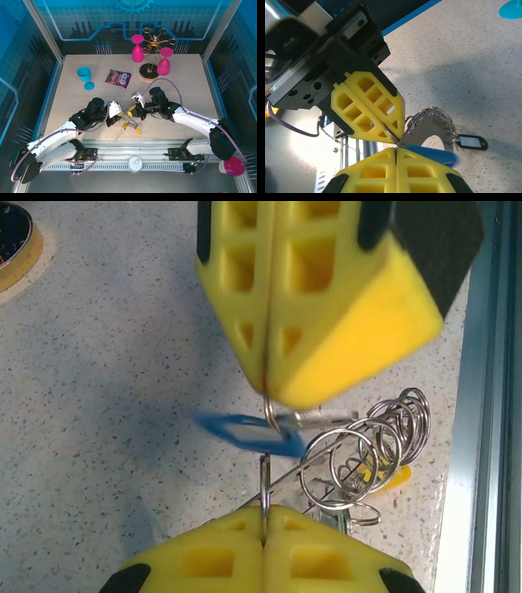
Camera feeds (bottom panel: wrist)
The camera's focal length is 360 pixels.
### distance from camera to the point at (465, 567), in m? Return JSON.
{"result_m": 0.22}

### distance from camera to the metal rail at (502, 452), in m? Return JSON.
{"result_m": 0.26}

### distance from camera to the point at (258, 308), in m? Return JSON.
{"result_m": 0.08}

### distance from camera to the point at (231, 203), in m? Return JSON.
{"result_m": 0.08}

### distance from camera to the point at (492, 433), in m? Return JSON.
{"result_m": 0.26}

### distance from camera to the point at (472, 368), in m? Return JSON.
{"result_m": 0.29}

